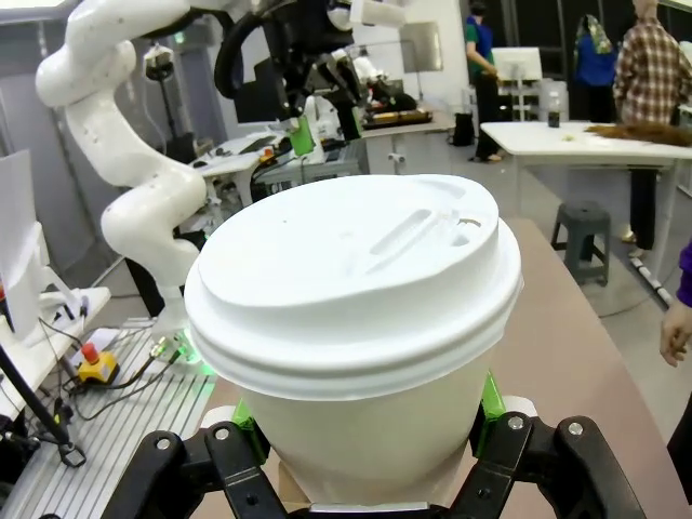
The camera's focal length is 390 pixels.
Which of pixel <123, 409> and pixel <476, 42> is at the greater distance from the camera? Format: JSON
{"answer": "pixel <476, 42>"}
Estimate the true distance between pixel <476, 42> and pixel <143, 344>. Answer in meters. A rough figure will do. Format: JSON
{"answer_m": 4.0}
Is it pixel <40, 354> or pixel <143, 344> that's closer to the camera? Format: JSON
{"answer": "pixel <40, 354>"}
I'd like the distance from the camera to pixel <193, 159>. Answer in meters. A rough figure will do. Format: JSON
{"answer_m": 2.6}
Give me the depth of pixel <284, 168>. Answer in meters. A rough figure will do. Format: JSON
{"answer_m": 2.1}
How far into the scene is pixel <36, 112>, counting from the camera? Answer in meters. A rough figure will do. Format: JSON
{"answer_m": 2.6}
